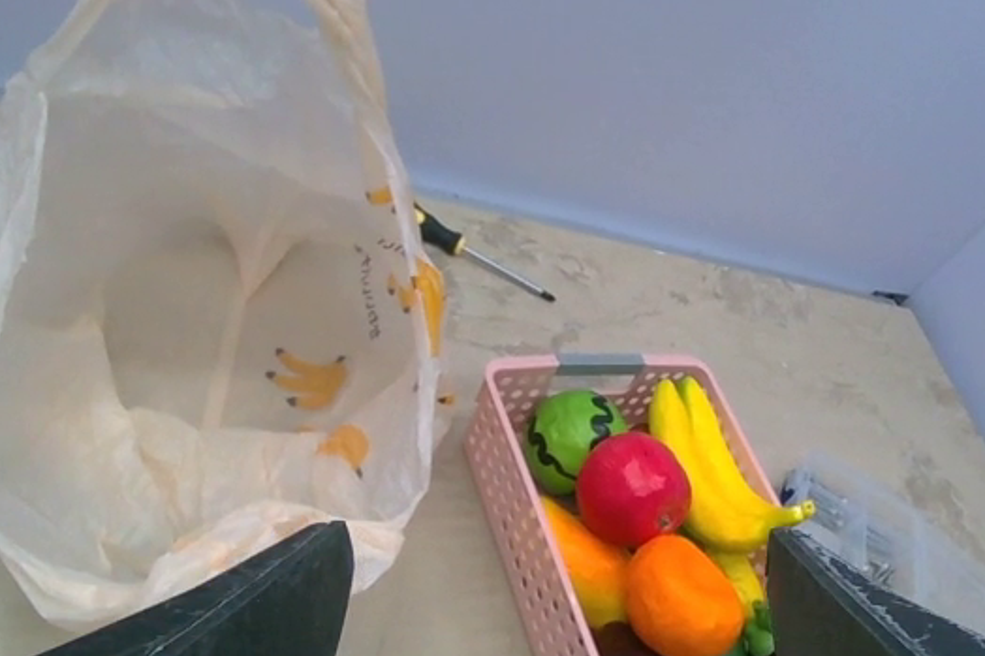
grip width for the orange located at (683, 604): 8.0 cm
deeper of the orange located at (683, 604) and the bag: the orange
